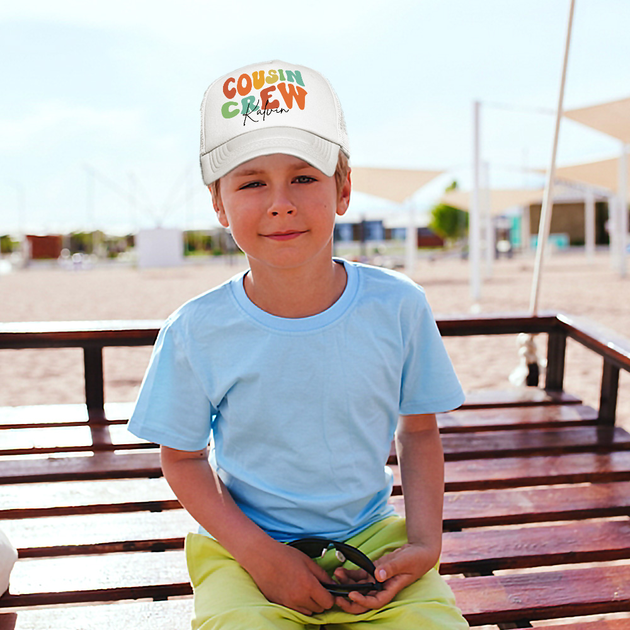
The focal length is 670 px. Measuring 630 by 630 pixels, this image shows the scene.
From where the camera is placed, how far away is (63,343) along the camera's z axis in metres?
2.37

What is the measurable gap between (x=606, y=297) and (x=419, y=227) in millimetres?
50680

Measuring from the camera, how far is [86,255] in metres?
47.2

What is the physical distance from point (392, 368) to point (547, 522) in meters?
1.06

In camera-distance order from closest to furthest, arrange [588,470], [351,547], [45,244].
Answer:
[351,547] → [588,470] → [45,244]

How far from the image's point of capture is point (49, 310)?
1100 centimetres

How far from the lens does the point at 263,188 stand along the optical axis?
3.60 feet

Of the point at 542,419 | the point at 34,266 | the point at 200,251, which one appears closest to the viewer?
the point at 542,419

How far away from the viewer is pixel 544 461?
2158 mm

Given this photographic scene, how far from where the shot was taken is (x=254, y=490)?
120cm

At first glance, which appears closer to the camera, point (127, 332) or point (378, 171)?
point (127, 332)

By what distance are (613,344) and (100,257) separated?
42.9 metres

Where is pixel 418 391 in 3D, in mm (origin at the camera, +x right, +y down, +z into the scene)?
(192, 143, 1251)

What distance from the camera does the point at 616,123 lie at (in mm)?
10711

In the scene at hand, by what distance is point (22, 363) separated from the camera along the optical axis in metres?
6.45

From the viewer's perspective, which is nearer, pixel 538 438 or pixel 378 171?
pixel 538 438

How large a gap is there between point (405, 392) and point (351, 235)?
185ft

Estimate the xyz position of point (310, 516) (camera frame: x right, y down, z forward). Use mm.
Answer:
(-7, 359, 1194)

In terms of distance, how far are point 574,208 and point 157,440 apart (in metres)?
48.6

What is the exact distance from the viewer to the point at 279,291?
117cm

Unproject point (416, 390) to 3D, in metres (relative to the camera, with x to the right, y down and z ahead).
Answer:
(0.19, 0.14, 1.25)

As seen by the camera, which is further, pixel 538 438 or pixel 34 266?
pixel 34 266

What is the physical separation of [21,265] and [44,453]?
108 feet
